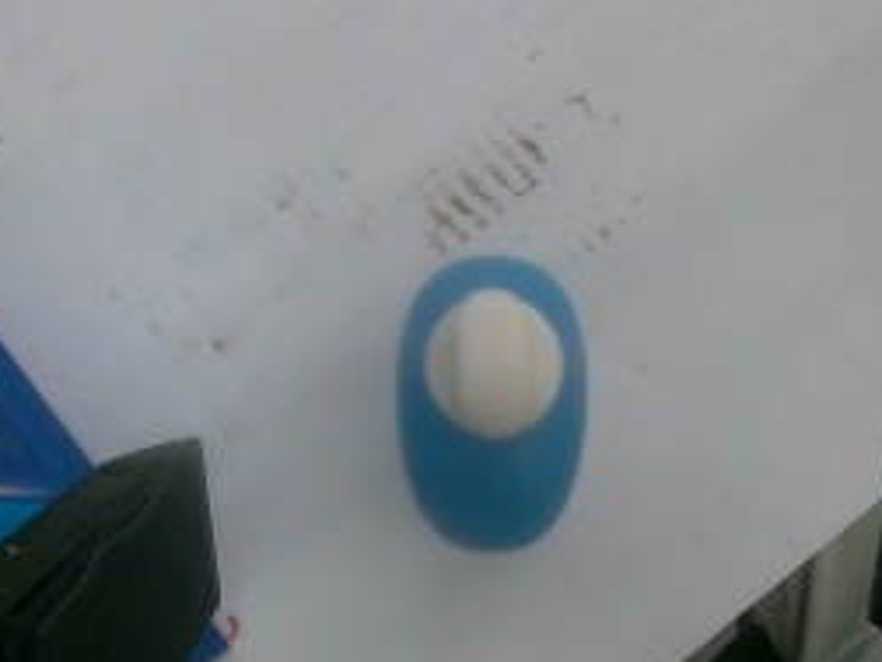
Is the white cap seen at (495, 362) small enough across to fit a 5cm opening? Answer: yep
